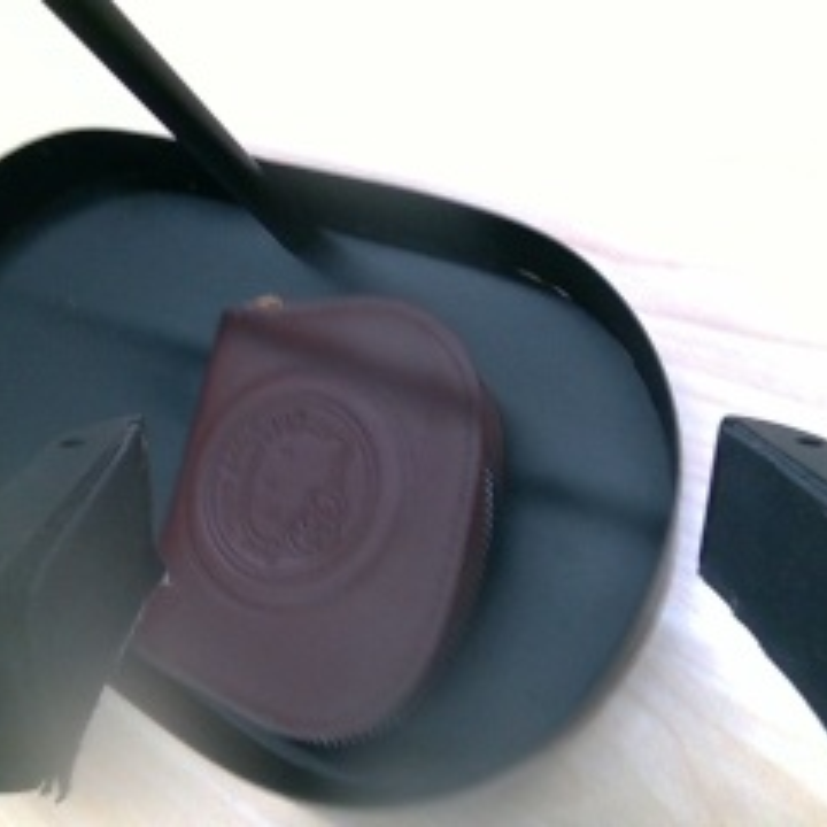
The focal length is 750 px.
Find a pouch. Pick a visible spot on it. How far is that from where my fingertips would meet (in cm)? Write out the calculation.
Where the fingertips would meet: pixel (419, 456), depth ≈ 11.2 cm
Pouch: pixel (339, 518), depth ≈ 17.9 cm
Forward = object depth − fingertip depth = 17.9 − 11.2 = 6.7 cm
Right of the fingertips ≈ -1.4 cm
Down from the fingertips ≈ 1.9 cm
Total distance = √(forward² + right² + down²) = √(6.7² + (-1.4)² + 1.9²) = 7.1 cm
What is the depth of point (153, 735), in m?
0.210
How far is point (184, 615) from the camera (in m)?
0.188
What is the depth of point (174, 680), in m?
0.195
